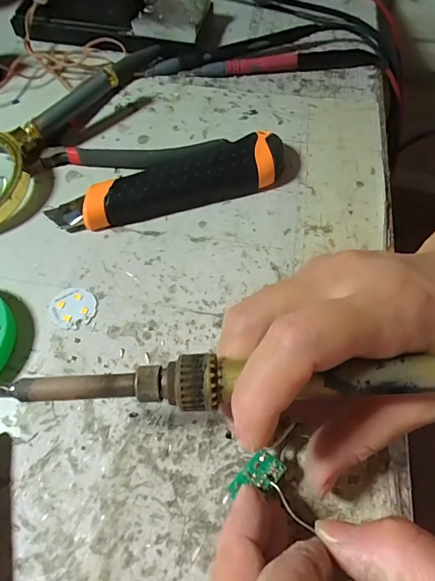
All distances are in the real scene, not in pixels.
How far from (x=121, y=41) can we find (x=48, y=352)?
0.263 meters

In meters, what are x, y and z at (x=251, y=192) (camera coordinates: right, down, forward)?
(0.022, -0.063, 0.249)

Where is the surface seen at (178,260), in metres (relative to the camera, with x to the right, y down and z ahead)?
(-0.023, -0.017, 0.225)

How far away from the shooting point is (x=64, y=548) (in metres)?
0.156

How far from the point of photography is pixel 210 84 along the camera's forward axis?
0.305m

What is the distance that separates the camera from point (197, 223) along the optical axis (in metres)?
0.239

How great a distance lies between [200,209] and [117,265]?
0.205 feet

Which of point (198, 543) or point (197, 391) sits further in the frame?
point (198, 543)

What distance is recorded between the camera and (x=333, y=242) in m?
0.231

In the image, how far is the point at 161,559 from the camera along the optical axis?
155 mm

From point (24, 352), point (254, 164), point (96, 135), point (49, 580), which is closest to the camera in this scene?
point (49, 580)

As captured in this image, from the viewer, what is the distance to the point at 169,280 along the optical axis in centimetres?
21.8

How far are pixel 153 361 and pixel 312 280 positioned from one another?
0.093 m

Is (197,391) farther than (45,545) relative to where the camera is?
No

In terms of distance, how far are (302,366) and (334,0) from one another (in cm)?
41.4

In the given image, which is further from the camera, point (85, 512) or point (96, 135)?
point (96, 135)

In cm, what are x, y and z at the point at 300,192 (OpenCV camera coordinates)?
(5.3, -6.4, 25.1)

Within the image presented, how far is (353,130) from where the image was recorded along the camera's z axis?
279 millimetres

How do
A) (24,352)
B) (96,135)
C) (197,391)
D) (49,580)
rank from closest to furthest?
(197,391), (49,580), (24,352), (96,135)

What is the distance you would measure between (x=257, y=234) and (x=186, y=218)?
1.78 inches

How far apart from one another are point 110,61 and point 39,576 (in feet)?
1.138

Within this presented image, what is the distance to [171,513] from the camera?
0.534 feet

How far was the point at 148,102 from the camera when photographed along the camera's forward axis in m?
0.293
